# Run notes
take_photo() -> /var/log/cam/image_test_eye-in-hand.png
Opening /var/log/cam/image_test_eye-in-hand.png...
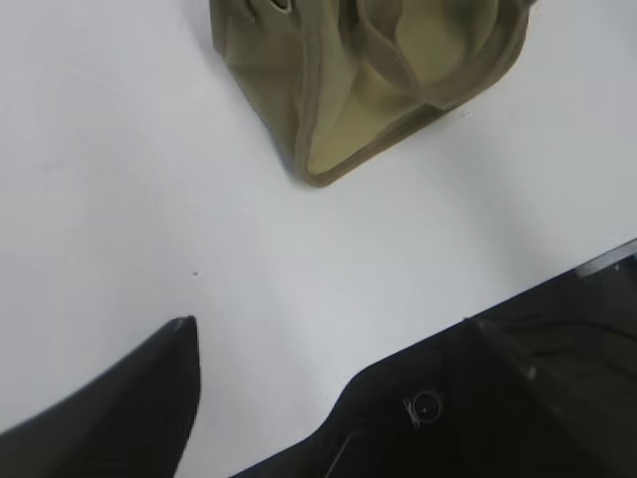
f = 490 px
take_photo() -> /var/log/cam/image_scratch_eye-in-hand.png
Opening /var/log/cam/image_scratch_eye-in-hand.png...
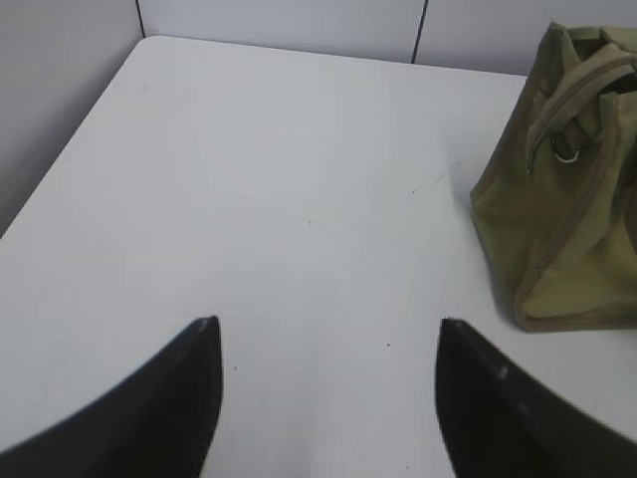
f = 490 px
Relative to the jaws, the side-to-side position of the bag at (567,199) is 187 mm right.
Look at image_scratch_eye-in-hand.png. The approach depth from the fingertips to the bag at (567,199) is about 264 mm.
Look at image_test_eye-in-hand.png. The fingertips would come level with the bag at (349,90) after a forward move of 244 mm.
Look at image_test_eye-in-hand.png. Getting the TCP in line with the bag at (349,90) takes 15 mm right and 42 mm up.
